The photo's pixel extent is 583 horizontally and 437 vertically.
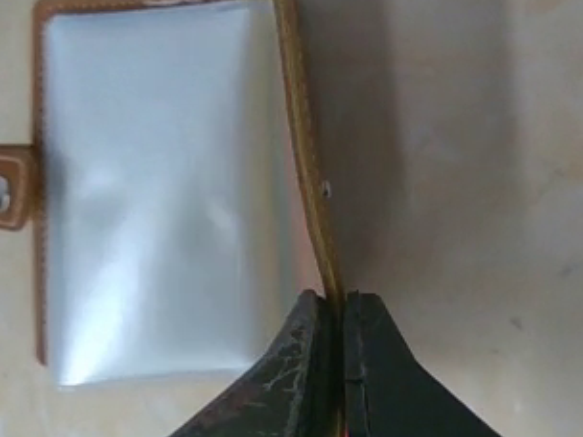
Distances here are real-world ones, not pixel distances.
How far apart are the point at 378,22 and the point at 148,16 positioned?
5.8cm

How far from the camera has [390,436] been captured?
0.083m

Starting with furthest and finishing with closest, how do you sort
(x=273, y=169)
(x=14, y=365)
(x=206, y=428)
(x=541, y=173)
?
(x=14, y=365), (x=273, y=169), (x=541, y=173), (x=206, y=428)

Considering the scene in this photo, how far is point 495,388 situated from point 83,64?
5.13 inches

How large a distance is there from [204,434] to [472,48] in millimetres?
131

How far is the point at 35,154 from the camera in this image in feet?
0.745

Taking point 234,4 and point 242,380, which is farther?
point 234,4

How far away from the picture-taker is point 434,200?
19.8cm

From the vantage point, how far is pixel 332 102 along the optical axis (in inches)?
8.44

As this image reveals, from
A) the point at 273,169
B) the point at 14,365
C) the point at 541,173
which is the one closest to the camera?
the point at 541,173

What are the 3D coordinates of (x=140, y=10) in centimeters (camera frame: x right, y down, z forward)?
(-3.8, -5.4, 21.5)

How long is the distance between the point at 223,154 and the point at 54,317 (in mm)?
63

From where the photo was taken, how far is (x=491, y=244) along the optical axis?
0.624 ft

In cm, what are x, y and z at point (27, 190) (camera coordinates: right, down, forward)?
(-6.8, -0.7, 22.1)

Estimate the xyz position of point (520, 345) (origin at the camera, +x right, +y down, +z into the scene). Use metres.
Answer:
(0.053, 0.029, 0.188)

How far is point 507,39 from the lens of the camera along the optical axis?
18.5 cm

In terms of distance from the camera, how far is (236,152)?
0.206 meters

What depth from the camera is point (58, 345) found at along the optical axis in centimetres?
22.2

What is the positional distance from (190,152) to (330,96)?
38 mm

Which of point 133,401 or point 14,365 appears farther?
point 14,365

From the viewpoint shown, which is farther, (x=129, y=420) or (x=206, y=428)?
(x=129, y=420)

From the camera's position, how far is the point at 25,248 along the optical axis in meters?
0.294

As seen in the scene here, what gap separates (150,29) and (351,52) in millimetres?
51
